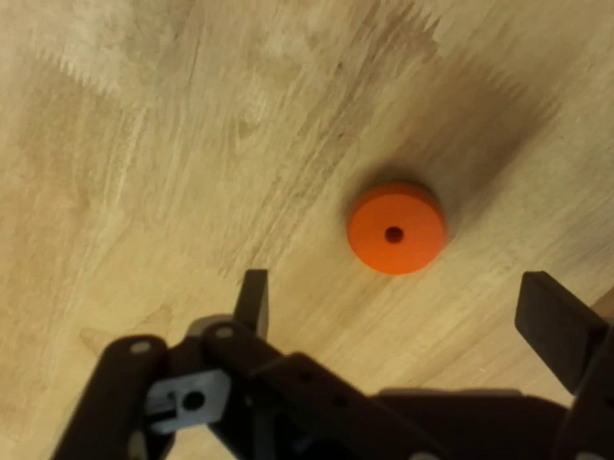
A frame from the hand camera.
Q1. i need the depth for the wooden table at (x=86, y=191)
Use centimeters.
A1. 20.6

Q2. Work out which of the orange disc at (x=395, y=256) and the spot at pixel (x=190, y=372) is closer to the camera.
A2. spot at pixel (x=190, y=372)

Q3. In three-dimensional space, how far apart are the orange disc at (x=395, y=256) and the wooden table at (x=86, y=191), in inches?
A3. 5.4

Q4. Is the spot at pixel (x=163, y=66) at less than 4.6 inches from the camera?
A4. no

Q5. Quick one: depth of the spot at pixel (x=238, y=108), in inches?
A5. 6.8

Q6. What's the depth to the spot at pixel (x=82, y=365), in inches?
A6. 10.6

